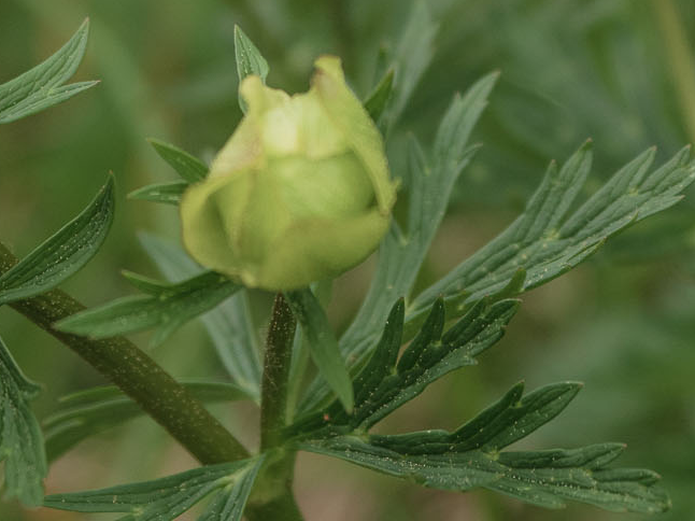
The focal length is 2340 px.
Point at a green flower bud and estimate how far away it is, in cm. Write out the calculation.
Location: (292, 186)
Edge pixels: (227, 273), (357, 98)
Span in pixels = √((357 − 227)² + (273 − 98)²) = 218 px
Actual span ≈ 1.6 cm
Depth = focal length × actual span ÷ span in pixels = 2340 × 1.6 ÷ 218 = 17.2 cm
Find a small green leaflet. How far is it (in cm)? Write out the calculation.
Location: (566, 224)
Edge pixels: (415, 307), (692, 156)
Span in pixels = √((692 − 415)² + (307 − 156)²) = 315 px
Actual span ≈ 2.5 cm
Depth = focal length × actual span ÷ span in pixels = 2340 × 2.5 ÷ 315 = 18.6 cm
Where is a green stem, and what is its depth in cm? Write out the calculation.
Location: (277, 393)
Edge pixels: (273, 490), (281, 292)
Span in pixels = √((281 − 273)² + (490 − 292)²) = 198 px
Actual span ≈ 1.6 cm
Depth = focal length × actual span ÷ span in pixels = 2340 × 1.6 ÷ 198 = 18.9 cm
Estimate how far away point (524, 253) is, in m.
0.189
